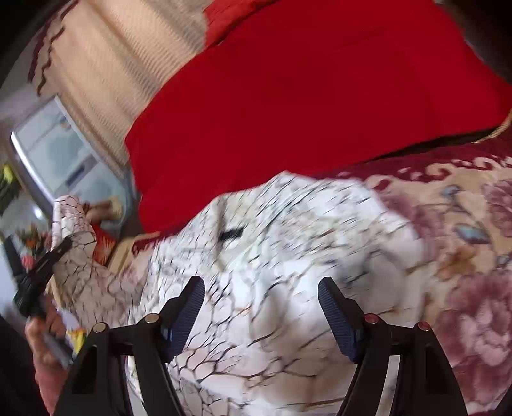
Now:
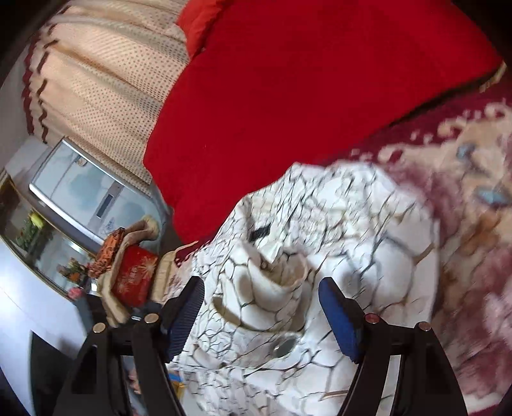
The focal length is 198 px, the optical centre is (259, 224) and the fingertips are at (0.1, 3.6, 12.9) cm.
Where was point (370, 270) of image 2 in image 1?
[360, 279]
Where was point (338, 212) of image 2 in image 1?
[329, 221]
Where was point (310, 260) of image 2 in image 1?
[292, 265]
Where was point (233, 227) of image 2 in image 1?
[203, 223]
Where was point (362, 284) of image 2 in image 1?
[352, 291]
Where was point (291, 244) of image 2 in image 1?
[268, 248]
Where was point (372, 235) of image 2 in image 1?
[363, 246]
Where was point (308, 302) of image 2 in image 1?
[284, 308]
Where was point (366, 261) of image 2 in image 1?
[357, 270]
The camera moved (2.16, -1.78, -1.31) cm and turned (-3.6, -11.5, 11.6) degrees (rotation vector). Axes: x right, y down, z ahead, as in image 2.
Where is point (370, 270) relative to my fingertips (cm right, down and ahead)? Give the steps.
Match in image 1: (360, 279)
Lens distortion: significant, but it mostly cancels in the depth
Corrected for the turn = (360, 279) rotated by (3.6, 11.5, -11.6) degrees = (424, 244)
Shift in x = 424 - 370 = 54 px
Pixels from centre = 424 - 259 = 165 px
Depth = (focal length × move right - pixels from centre × move ahead) / shift = (198 × 2.16 - 165 × (-1.31)) / 54 = (427.68 - (-216.15)) / 54 = 643.83 / 54 = 11.9 cm
Right of the camera ≈ 7.7 cm
Down from the camera ≈ 3.2 cm
Offset = (right, down, depth) - fingertips = (7.7, 3.2, 11.9) - (0.1, 3.6, 12.9) = (7.6, -0.4, -1.0) cm
Between the fingers? no
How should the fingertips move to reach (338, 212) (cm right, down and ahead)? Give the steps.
Match in image 1: (329, 221)
Lens distortion: small
Corrected for the turn = (329, 221) rotated by (3.6, 11.5, -11.6) degrees = (374, 188)
Shift in x = 374 - 338 = 36 px
Pixels from centre = 374 - 259 = 115 px
Depth = (focal length × move right - pixels from centre × move ahead) / shift = (198 × 2.16 - 115 × (-1.31)) / 36 = (427.68 - (-150.65)) / 36 = 578.33 / 36 = 16.1 cm
Right of the camera ≈ 6.8 cm
Down from the camera ≈ -1.0 cm
Offset = (right, down, depth) - fingertips = (6.8, -1.0, 16.1) - (0.1, 3.6, 12.9) = (6.7, -4.6, 3.2) cm
Between the fingers? no
